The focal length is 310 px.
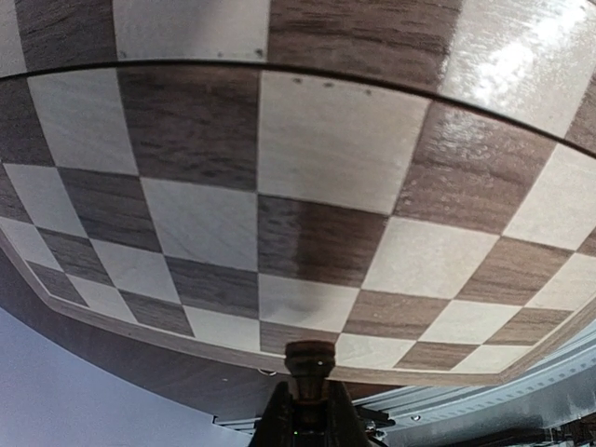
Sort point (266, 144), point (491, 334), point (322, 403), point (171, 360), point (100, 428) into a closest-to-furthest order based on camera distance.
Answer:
point (266, 144) < point (322, 403) < point (491, 334) < point (171, 360) < point (100, 428)

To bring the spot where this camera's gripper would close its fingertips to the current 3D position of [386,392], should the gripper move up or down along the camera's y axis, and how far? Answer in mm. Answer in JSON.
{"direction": "down", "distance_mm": 80}

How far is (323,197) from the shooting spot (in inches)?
2.70

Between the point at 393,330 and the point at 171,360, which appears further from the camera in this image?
the point at 171,360

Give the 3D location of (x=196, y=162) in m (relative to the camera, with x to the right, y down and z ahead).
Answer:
(-0.024, -0.016, 0.065)

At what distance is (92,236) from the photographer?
0.089m

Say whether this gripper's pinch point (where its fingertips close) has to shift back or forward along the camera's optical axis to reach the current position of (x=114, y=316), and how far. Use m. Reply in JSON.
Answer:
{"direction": "forward", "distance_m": 0.041}

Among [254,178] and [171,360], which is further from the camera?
[171,360]

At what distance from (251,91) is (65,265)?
11.5cm

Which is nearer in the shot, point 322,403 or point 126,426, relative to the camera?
point 322,403

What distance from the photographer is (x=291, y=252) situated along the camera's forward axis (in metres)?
0.082

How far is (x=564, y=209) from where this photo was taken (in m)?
0.060

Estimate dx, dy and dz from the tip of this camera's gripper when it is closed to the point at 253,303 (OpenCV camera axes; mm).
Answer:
(-19, -29, 10)

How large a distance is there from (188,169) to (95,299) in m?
0.104

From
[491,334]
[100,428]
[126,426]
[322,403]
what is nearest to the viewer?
[322,403]

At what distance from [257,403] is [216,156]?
30.9cm

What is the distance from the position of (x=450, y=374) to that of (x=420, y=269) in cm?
9.3

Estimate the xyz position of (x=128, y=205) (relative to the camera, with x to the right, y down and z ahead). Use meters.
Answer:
(-0.049, -0.008, 0.077)

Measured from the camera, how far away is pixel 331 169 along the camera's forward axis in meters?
0.063

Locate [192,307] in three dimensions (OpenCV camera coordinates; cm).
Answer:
(-4.4, 2.9, 11.2)

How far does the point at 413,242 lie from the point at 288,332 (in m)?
0.064

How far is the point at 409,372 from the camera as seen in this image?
135 mm

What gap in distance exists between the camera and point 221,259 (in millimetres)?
88

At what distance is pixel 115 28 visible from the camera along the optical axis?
1.72 inches

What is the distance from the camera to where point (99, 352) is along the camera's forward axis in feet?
0.901

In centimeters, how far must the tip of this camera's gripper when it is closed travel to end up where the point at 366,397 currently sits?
18.4
